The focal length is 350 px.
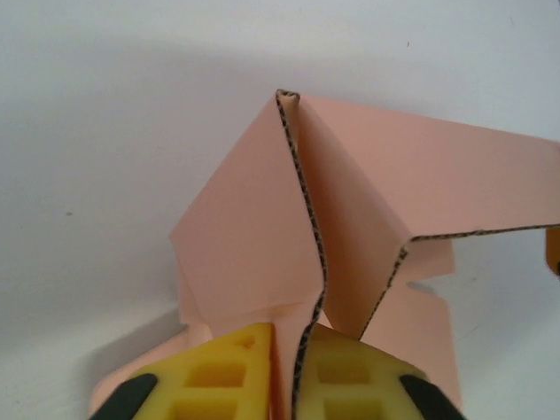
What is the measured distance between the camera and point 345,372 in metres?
0.066

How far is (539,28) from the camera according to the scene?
450 mm

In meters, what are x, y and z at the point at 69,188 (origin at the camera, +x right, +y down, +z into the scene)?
(-0.092, -0.009, 0.149)

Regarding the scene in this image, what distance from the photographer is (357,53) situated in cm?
26.3

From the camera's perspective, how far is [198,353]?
6.7cm

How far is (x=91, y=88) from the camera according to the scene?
0.162 m

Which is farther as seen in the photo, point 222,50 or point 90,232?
point 222,50

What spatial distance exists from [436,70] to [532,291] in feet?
0.710

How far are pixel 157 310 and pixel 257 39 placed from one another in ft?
0.558

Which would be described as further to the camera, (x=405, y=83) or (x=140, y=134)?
(x=405, y=83)

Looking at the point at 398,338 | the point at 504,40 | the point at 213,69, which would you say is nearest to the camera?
the point at 213,69

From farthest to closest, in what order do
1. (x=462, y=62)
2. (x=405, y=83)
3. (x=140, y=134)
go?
(x=462, y=62)
(x=405, y=83)
(x=140, y=134)

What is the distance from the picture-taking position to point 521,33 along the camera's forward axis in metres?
0.420

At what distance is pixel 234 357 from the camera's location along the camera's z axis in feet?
0.215

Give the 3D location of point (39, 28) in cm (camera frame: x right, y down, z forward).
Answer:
(-11.0, -8.3, 15.7)

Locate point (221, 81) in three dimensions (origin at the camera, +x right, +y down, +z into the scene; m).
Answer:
(-0.033, -0.074, 0.199)

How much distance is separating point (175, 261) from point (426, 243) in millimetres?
181

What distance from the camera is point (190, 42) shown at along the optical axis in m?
0.194

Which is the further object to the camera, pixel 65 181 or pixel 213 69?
pixel 213 69

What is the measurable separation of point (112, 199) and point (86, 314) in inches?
1.98

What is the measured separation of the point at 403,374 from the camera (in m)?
0.061

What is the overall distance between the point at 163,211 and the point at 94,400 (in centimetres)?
8.2

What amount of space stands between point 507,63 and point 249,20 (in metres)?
0.321
